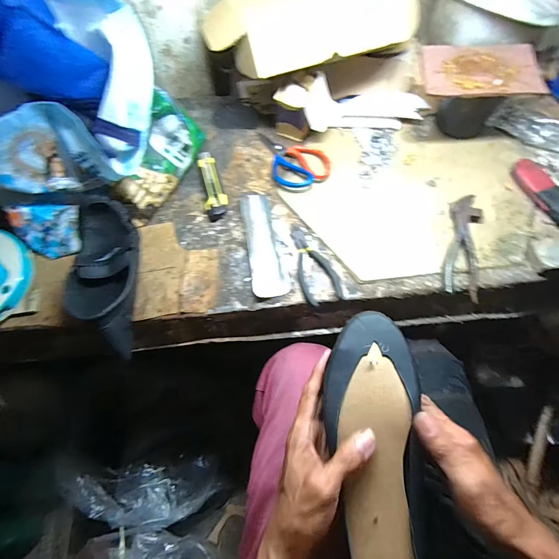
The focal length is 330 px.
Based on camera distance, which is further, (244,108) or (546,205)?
(244,108)

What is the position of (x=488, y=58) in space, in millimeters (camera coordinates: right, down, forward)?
(358, -379, 570)

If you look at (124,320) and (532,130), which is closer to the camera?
(124,320)

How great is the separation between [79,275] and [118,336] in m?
0.121

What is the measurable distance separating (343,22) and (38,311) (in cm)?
67.6

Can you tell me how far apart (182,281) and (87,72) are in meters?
0.337

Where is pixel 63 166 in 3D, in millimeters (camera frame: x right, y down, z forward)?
(-340, -179, 524)

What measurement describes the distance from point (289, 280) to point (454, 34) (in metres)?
0.559

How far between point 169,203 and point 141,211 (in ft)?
0.197

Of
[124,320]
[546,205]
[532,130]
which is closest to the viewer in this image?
[124,320]

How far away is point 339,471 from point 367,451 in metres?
0.035

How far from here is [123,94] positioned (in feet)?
1.614

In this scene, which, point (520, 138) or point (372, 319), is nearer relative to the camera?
point (372, 319)

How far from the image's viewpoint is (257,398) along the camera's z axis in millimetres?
554

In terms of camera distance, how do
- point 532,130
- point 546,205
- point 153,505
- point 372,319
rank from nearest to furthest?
point 372,319
point 546,205
point 532,130
point 153,505

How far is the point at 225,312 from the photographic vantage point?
0.512 metres

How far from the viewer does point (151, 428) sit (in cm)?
76.7

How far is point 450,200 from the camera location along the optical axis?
0.552m

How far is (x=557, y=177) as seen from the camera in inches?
22.17

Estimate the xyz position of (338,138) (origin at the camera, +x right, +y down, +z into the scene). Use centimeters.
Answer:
(11.4, -27.2, 64.2)

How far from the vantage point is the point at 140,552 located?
0.589 meters

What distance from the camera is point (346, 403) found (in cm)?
33.9

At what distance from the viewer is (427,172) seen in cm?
60.4
